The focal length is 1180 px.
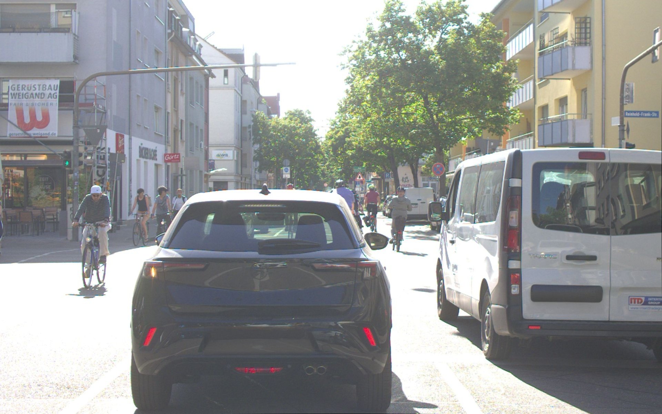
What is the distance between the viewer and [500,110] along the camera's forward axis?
58004 mm

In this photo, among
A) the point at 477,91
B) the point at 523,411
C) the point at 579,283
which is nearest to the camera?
the point at 523,411

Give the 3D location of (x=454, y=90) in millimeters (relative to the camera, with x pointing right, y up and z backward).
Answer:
(5591, 4939, -52577)

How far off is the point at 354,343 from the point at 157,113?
159 feet

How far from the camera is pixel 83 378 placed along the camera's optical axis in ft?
31.7

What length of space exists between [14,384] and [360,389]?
305 centimetres

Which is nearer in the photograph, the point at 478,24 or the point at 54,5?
the point at 54,5

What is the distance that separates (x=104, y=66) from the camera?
44.8m

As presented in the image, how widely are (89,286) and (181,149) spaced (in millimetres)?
45628

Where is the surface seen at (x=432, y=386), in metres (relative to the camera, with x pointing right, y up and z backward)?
(0.82, -1.44, -9.33)

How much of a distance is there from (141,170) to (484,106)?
50.6 feet

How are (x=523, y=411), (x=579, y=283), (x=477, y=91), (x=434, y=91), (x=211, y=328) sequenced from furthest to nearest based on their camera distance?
(x=477, y=91) > (x=434, y=91) > (x=579, y=283) > (x=523, y=411) > (x=211, y=328)

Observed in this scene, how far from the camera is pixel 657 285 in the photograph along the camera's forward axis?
996cm

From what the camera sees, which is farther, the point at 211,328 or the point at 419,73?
the point at 419,73

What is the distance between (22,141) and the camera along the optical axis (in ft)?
146

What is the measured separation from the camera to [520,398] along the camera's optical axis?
8831 mm

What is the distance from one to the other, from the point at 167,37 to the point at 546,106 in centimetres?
1877

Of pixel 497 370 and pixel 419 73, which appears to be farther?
pixel 419 73

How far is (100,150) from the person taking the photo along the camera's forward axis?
147ft

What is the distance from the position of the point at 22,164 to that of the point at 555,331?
36.6m

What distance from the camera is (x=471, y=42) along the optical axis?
51259 mm

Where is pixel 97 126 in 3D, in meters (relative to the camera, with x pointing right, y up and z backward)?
(-7.43, 2.43, -37.84)

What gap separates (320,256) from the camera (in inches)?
301
